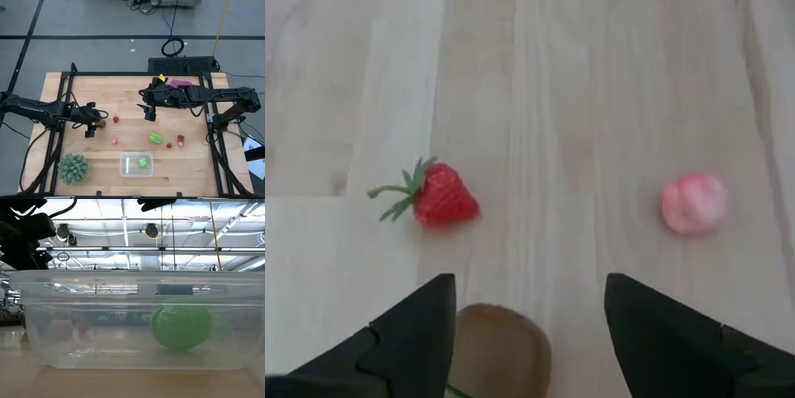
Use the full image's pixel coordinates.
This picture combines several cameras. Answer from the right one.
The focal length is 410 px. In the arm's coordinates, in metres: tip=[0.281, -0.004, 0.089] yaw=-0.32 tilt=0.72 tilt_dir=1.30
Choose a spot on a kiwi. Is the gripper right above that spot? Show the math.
Kiwi: pixel (493, 370)
Going straight down, the gripper lands at: (530, 325)
Gap right in the picture ≈ -0.015 m
Gap up in the picture ≈ -0.018 m
Picture right, in the arm's axes = (cos(yaw), sin(yaw)) = (cos(-0.32), sin(-0.32)) = (0.949, -0.315)
Picture up, in the arm's axes = (-sin(yaw), cos(yaw)) = (0.315, 0.949)
Move = gap right × picture right + gap up × picture up = -0.015 × (0.949, -0.315) + (-0.018) × (0.315, 0.949) = (-0.020, -0.012) m
Goal = tip + move = (0.281, -0.004) + (-0.020, -0.012) = (0.261, -0.016) m
Distance to move = √((-0.020)² + (-0.012)²) = 0.023 m
Lined up (within 0.02 m)? 0.023 ≥ 0.02, so no
